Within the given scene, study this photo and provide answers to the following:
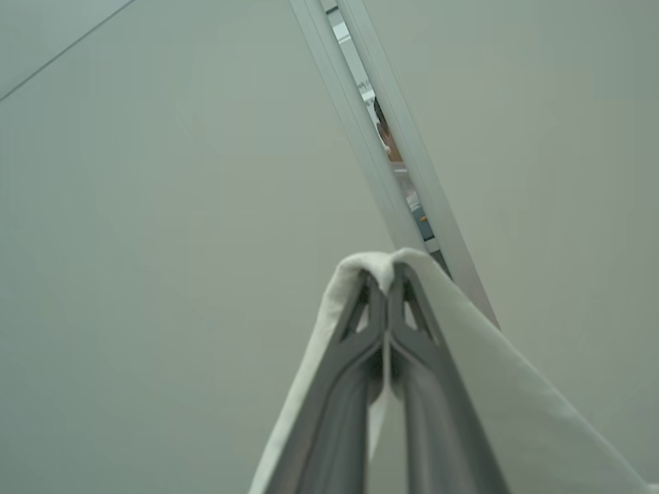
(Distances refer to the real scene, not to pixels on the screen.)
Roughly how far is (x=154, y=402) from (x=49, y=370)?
0.22 metres

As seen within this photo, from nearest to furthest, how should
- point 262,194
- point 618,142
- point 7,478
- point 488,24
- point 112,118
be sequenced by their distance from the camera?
1. point 618,142
2. point 488,24
3. point 262,194
4. point 112,118
5. point 7,478

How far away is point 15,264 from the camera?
0.79m

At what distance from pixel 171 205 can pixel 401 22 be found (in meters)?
0.44

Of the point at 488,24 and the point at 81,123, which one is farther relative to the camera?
the point at 81,123

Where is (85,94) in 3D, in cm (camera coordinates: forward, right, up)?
(73.4, -40.5, 25.4)

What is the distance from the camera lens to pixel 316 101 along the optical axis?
1.995 feet

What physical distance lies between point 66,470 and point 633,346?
0.91m

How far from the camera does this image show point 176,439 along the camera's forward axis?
0.70 metres

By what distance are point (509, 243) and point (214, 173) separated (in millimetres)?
441

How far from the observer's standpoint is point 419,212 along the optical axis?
56.4 cm

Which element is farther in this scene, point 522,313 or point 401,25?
point 401,25

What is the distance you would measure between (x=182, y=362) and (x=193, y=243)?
0.619 feet

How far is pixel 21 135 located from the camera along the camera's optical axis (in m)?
0.78

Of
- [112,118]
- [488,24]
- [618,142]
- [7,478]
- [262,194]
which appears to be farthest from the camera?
[7,478]

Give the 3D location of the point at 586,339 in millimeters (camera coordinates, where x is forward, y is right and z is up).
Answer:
(482, 310, -113)

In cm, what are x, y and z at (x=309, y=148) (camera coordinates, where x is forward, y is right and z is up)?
(61.5, -2.8, 14.1)

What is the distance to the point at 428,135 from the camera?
0.56 m

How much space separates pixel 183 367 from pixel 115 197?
0.977 ft

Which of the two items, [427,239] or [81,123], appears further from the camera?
[81,123]

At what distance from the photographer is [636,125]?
45.7 centimetres

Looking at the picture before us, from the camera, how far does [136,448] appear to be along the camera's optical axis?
72.4 cm

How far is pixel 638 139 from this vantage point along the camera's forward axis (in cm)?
45.7
